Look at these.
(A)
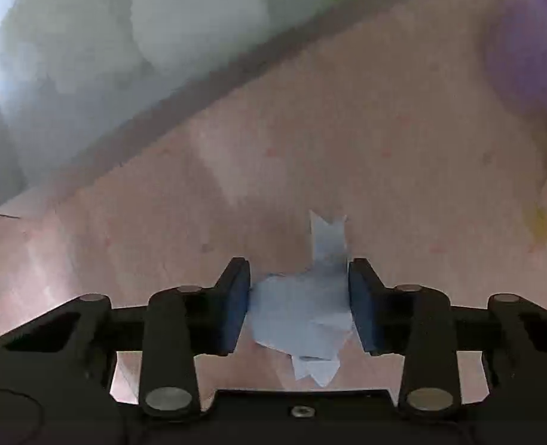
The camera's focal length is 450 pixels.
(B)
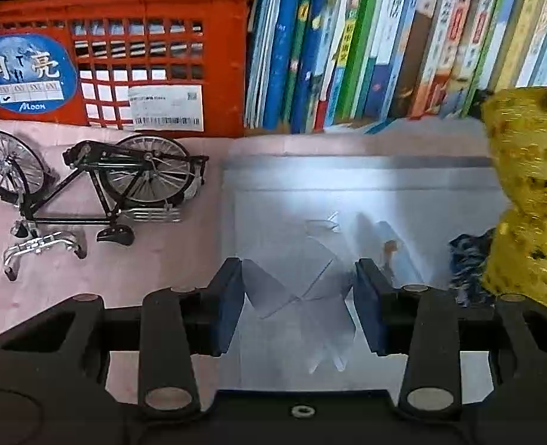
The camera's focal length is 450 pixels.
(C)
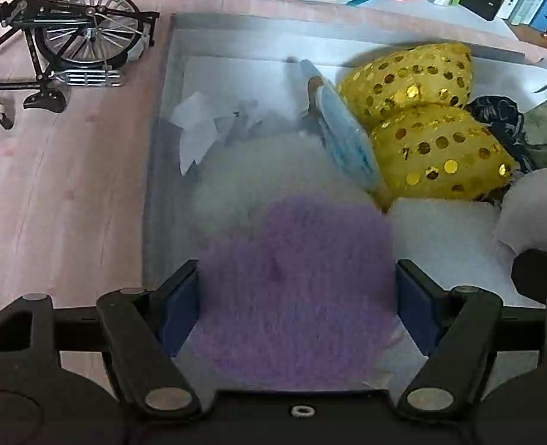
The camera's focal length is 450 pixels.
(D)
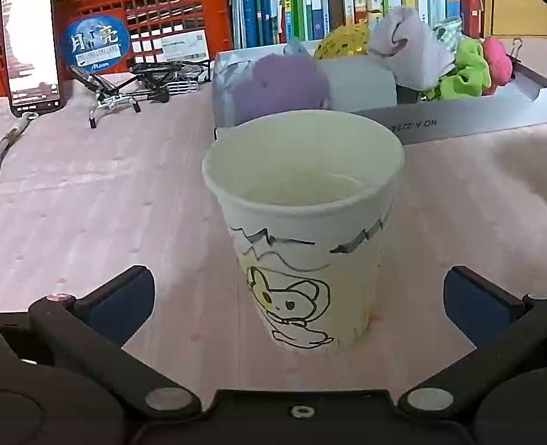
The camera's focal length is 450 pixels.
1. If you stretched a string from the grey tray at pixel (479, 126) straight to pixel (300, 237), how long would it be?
254 millimeters
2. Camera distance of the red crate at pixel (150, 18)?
520 millimeters
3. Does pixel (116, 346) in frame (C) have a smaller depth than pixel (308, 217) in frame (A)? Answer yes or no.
Yes
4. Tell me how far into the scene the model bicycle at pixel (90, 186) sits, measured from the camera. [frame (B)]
305 millimeters
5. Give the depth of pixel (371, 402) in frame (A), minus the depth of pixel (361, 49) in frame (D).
-330 millimeters
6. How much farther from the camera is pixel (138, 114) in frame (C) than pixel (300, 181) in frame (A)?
38 millimeters
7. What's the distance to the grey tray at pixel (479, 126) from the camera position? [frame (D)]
330 millimeters
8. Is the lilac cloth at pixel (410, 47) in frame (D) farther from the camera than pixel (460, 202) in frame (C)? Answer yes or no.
Yes
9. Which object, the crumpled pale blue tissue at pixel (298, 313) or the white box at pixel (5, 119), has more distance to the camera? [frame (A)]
The white box
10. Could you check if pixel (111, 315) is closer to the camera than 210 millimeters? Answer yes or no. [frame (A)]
Yes
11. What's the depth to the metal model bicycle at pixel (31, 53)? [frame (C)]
224 millimeters
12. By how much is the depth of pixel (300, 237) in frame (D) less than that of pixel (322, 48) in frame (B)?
183 millimeters
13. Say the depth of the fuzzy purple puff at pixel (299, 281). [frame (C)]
141 millimeters
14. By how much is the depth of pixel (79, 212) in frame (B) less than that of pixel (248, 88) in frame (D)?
60 millimeters
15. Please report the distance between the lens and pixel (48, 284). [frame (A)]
206 millimeters
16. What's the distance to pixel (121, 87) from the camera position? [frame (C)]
239 millimeters
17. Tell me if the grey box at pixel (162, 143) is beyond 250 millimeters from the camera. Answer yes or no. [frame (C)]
No
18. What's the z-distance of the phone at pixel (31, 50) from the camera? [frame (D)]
472 millimeters
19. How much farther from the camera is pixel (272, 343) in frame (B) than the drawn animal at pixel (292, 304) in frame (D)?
70 millimeters
